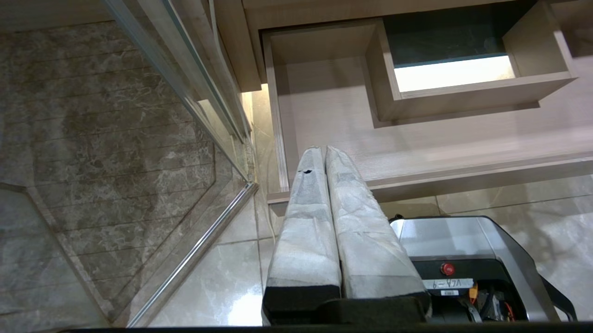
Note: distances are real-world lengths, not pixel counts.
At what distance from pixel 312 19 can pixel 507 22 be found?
1.970 ft

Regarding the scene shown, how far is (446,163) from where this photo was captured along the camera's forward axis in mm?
744

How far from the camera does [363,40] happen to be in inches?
29.42

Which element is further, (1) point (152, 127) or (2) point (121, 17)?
(1) point (152, 127)

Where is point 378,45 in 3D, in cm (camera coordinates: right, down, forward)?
(19.4, -29.7, 69.9)

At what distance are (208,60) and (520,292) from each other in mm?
844

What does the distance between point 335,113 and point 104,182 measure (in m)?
0.754

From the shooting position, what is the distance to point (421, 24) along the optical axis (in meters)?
0.875

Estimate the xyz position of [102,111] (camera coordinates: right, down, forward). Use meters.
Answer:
(-0.655, -0.209, 1.023)

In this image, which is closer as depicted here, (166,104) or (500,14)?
(500,14)

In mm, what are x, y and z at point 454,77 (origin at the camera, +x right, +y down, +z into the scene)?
(445, -267, 834)

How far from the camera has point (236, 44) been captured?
657 mm

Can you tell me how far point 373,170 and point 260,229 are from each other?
1.341ft

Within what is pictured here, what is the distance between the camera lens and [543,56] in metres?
0.722

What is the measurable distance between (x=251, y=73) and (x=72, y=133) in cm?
68.4

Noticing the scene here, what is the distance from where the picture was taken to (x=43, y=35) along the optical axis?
1.103m

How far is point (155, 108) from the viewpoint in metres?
1.026

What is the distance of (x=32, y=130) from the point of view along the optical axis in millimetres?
1008

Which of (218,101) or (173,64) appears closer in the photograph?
(173,64)

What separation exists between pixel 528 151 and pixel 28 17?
1.630 m

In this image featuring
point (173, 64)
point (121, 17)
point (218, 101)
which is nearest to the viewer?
point (121, 17)

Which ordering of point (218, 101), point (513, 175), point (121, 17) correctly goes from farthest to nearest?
1. point (218, 101)
2. point (513, 175)
3. point (121, 17)

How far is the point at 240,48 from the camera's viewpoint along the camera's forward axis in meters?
0.672
